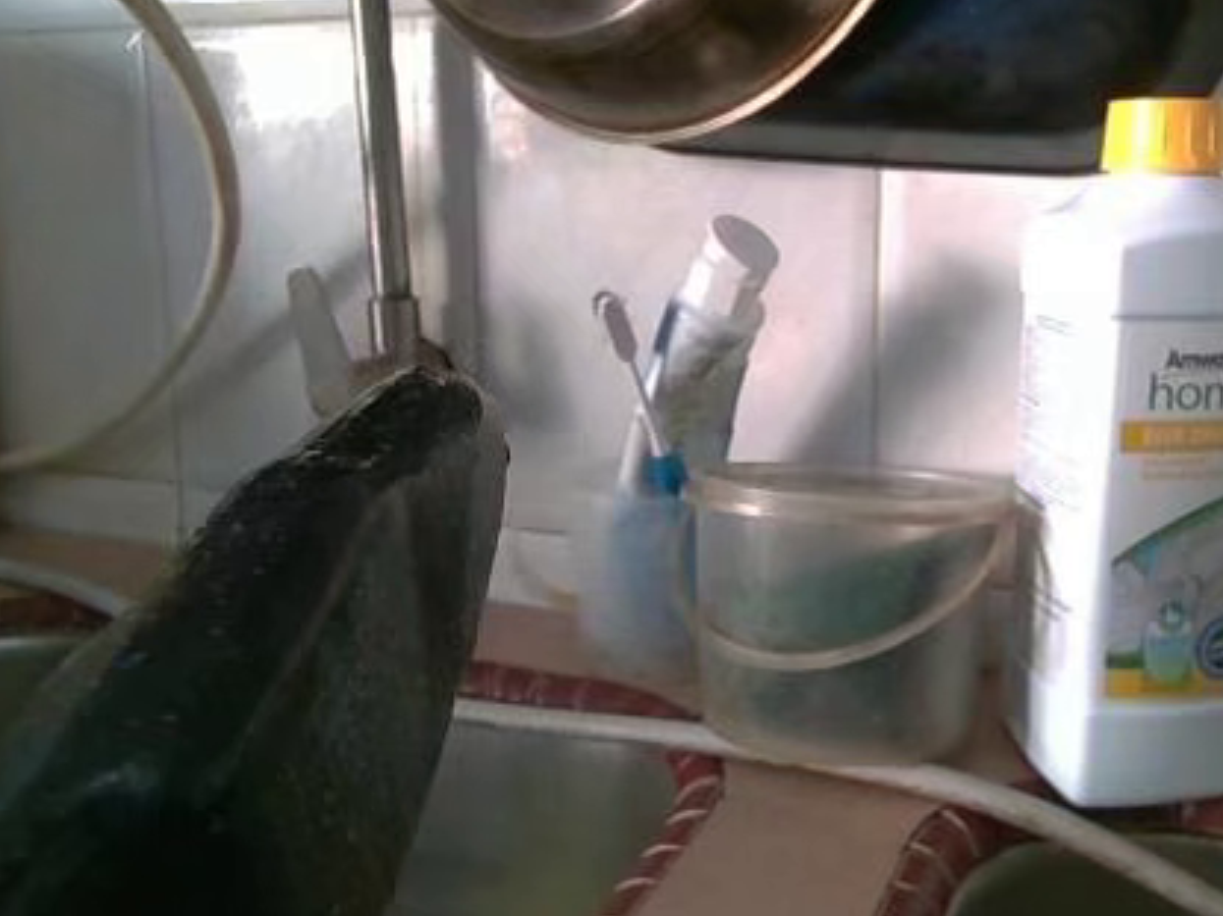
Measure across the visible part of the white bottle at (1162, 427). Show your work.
Actual size: about 22.1 cm
Opposite edges: (1149, 802), (1174, 101)
Apparent size = sqrt((1174 - 1149)^2 + (802 - 101)^2) = 701 px
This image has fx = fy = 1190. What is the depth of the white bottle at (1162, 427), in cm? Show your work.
Depth = focal length * actual size / apparent size = 1190 * 22.1 / 701 = 37.5 cm
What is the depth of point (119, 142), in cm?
60.0
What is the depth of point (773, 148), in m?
0.475
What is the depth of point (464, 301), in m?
0.545
